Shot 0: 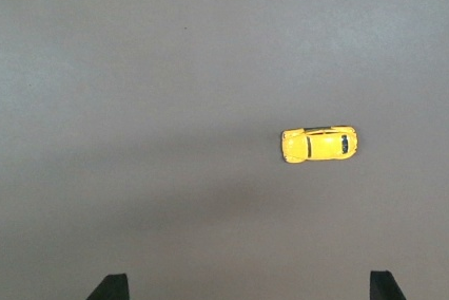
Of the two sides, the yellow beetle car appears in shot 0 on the right.
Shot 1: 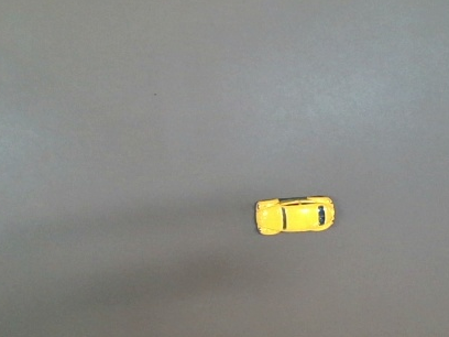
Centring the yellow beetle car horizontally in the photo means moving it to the left.
